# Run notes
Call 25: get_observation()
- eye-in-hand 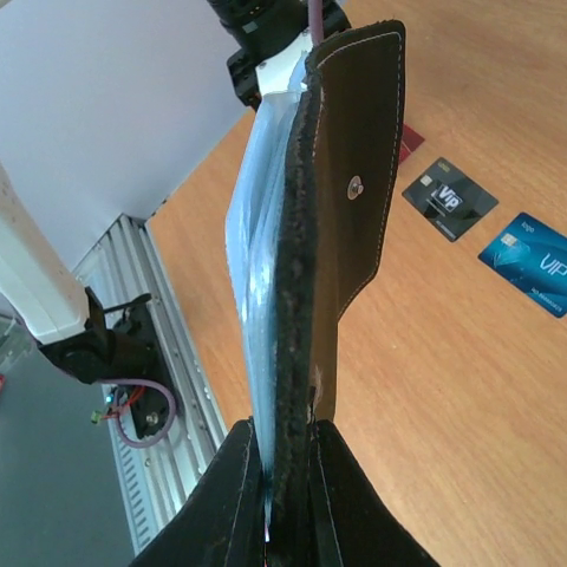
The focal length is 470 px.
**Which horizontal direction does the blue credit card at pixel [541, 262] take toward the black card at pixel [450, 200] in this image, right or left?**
left

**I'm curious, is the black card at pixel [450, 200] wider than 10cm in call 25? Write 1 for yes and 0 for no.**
0

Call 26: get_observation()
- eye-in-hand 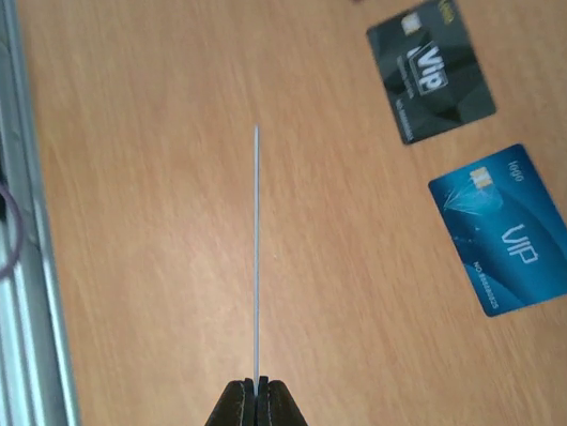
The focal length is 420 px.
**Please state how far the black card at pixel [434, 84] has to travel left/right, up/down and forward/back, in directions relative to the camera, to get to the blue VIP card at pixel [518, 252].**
right by 3.5cm, down by 10.2cm, back by 2.5cm

